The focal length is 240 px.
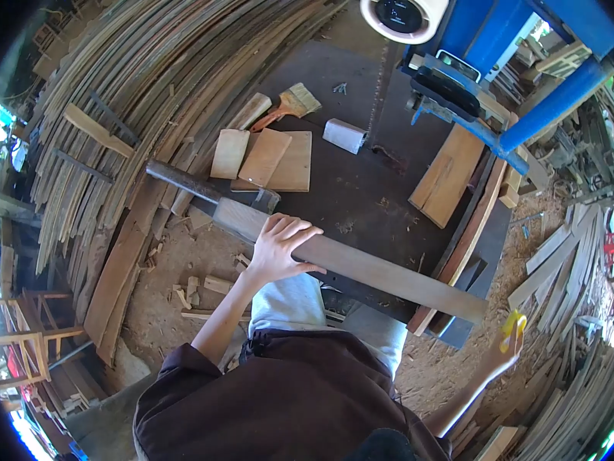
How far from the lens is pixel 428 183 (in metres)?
0.490

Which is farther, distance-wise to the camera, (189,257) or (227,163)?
(189,257)

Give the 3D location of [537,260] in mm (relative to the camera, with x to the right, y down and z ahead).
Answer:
(1697, 216, 1088)

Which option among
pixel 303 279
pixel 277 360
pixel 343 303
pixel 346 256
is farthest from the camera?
pixel 343 303

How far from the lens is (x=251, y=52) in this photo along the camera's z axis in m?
1.134

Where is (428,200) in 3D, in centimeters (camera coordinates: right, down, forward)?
(27.5, -6.9, 48.0)

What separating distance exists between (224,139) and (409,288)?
0.498 meters

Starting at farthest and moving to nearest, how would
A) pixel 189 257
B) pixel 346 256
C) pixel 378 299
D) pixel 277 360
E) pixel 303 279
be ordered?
1. pixel 189 257
2. pixel 303 279
3. pixel 378 299
4. pixel 346 256
5. pixel 277 360

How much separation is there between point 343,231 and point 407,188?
18.5cm

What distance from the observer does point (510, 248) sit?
3.800ft

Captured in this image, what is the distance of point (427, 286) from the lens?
1.294 feet

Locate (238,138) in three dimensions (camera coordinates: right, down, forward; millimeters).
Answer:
(-152, -202, 475)

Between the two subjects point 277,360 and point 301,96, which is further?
point 301,96

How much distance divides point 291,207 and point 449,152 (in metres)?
0.425

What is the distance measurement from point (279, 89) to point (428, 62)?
40.0cm

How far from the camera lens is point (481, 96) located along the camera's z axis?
50.0cm

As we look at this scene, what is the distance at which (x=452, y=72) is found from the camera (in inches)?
9.35

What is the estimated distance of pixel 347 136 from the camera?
498mm

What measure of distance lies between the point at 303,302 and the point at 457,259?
0.351 meters

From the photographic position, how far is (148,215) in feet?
3.631

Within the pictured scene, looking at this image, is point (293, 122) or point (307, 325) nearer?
point (307, 325)

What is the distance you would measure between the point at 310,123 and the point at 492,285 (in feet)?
4.781

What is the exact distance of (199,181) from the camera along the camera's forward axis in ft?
1.553
